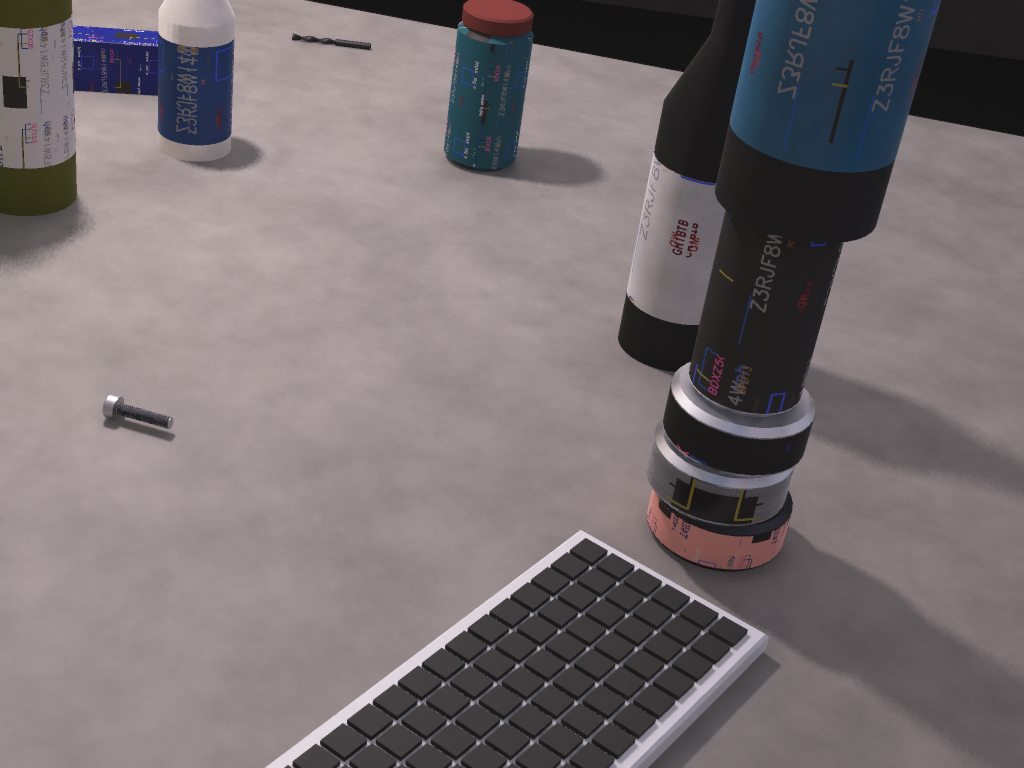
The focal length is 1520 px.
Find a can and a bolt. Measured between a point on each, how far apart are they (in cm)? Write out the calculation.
Can: pixel (761, 319), depth ≈ 82.4 cm
Bolt: pixel (139, 414), depth ≈ 95.1 cm
Offset in the image plane ≈ 37.2 cm
Depth offset = 95.1 - 82.4 = 12.7 cm
Distance = √(offset in the image plane² + depth offset²) = √(37.2² + 12.7²) = 39.3 cm
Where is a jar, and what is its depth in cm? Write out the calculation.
Position in the image: (488, 84)
Edge pixels: (452, 79), (525, 90)
Size in the image = √((525 - 452)² + (90 - 79)²) = 74 px
Real size ≈ 6.4 cm
Distance = focal length · real size / size in the image = 1520 · 6.4 / 74 = 131.5 cm
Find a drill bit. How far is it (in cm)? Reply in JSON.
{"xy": [336, 42], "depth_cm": 155.0}
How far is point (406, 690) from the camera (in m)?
0.772
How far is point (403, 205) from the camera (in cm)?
126.7
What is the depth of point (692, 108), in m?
1.002
